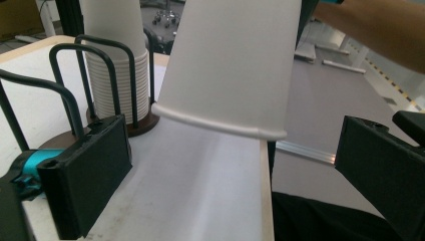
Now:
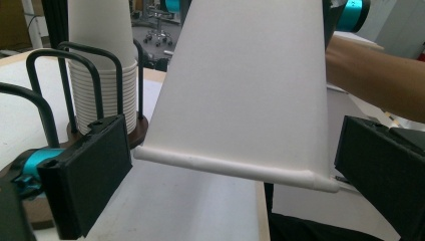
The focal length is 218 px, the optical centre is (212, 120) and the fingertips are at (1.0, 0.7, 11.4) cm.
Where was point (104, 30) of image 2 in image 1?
[117, 23]
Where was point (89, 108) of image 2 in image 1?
[106, 96]
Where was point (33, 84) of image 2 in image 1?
[56, 77]
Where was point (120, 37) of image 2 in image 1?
[131, 28]
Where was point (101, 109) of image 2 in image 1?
[117, 97]
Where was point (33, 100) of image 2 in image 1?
[57, 91]
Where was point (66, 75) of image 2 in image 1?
[84, 66]
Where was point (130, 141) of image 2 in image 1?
[143, 126]
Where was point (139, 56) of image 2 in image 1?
[149, 43]
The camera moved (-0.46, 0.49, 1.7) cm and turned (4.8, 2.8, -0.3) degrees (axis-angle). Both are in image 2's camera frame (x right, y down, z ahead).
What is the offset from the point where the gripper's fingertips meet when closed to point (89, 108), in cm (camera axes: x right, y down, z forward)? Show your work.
Same point in image 1: (106, 96)
Lens distortion: small
Corrected for the turn = (106, 96) rotated by (-4.8, -2.8, 0.3) degrees = (93, 113)
Shift in y = 113 - 108 = 5 px, too small to triangulate
Depth ≈ 25.7 cm
Right of the camera = (x - centre x) × depth / focal length = (89 - 212) × 25.7 / 218 = -14.5 cm
Down from the camera = (y - centre y) × depth / focal length = (108 - 120) × 25.7 / 218 = -1.4 cm
From the fingertips = (right, down, depth) - fingertips = (-14.5, -1.4, 25.7) - (1.0, 0.7, 11.4) = (-15.5, -2.1, 14.3) cm
If I closed now, would that point be between the fingertips? no
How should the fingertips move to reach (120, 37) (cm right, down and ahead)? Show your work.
Same point in image 1: (131, 28)
Lens distortion: small
Corrected for the turn = (131, 28) rotated by (-4.8, -2.8, 0.3) degrees = (122, 47)
Shift in y = 47 - 37 = 10 px
Pixels from centre = 47 - 120 = -73 px
Depth = (focal length × move down - pixels from centre × move ahead) / shift = (218 × 0.49 - (-73) × 1.7) / 10 = (106.82 - (-124.1)) / 10 = 230.92 / 10 = 23.1 cm
Right of the camera = (x - centre x) × depth / focal length = (120 - 212) × 23.1 / 218 = -9.7 cm
Down from the camera = (y - centre y) × depth / focal length = (37 - 120) × 23.1 / 218 = -8.8 cm
From the fingertips = (right, down, depth) - fingertips = (-9.7, -8.8, 23.1) - (1.0, 0.7, 11.4) = (-10.7, -9.5, 11.7) cm
If I closed now, would that point be between the fingertips? no
